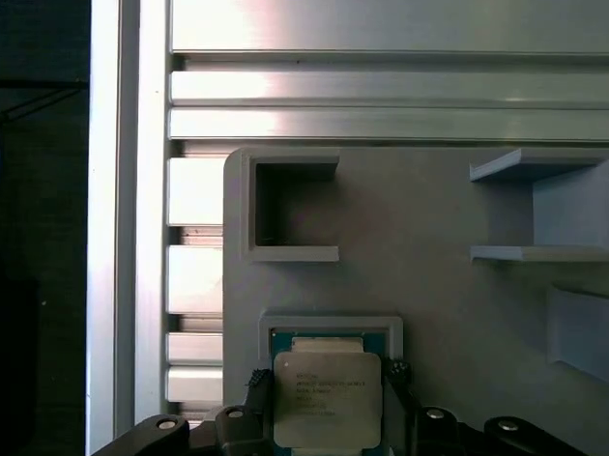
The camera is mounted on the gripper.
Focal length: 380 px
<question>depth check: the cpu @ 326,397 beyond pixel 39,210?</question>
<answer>Nope</answer>
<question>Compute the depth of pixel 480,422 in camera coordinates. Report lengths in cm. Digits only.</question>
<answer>16.4</answer>
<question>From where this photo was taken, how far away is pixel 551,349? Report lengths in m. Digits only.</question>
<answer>0.164</answer>
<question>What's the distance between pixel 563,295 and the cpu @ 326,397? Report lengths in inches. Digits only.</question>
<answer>4.2</answer>
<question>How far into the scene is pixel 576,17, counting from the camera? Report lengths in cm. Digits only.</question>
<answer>17.4</answer>
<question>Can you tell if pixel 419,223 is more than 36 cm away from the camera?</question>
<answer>Nope</answer>
